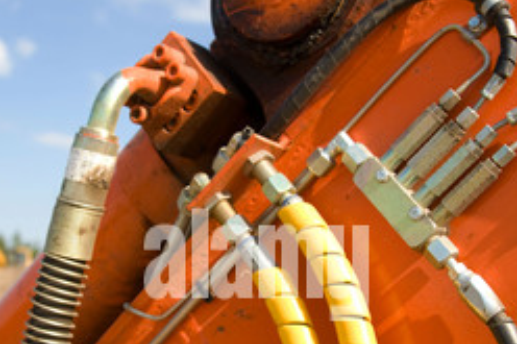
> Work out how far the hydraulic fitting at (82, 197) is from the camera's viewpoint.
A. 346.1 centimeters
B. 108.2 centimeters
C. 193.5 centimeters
B.
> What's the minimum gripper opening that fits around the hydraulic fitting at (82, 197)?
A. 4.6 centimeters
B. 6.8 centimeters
A.
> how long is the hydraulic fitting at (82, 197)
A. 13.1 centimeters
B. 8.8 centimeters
A.
